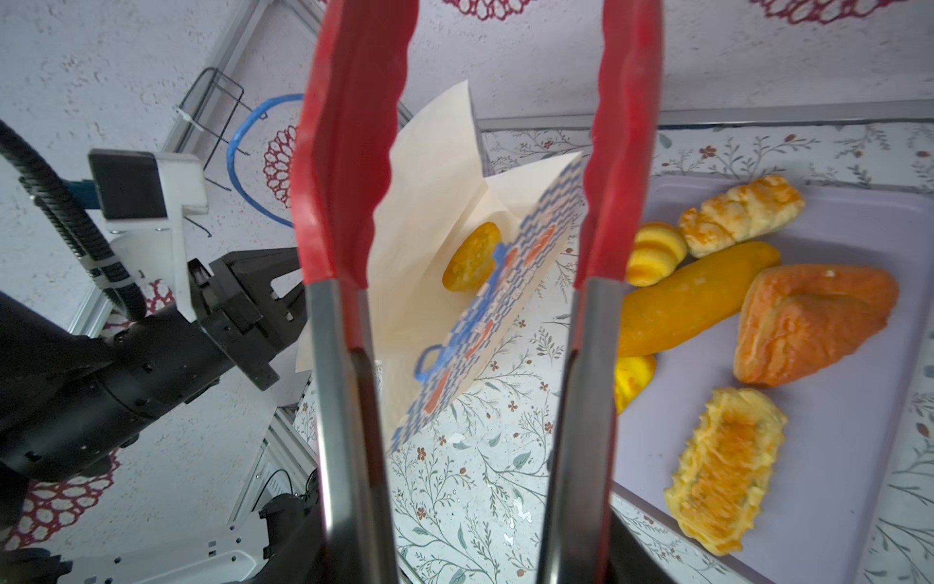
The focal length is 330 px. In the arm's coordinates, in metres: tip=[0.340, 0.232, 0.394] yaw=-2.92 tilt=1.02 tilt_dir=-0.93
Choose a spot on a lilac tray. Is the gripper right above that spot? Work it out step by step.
Lilac tray: at (793, 552)
Going straight down, the gripper lands at: (636, 447)
Gap right in the picture ~ 0.114 m
Gap up in the picture ~ -0.082 m
Picture right, in the arm's axes = (cos(yaw), sin(yaw)) = (cos(-2.92), sin(-2.92)) = (-0.976, -0.220)
Picture up, in the arm's axes = (-sin(yaw), cos(yaw)) = (0.220, -0.976)
Move = gap right * picture right + gap up * picture up = 0.114 * (-0.976, -0.220) + (-0.082) * (0.220, -0.976) = (-0.129, 0.055) m
Goal = tip + move = (0.340, 0.232) + (-0.129, 0.055) = (0.211, 0.287) m
Distance to move = sqrt((-0.129)**2 + 0.055**2) = 0.140 m
Lined up (within 0.02 m)? 0.140 >= 0.02, so no
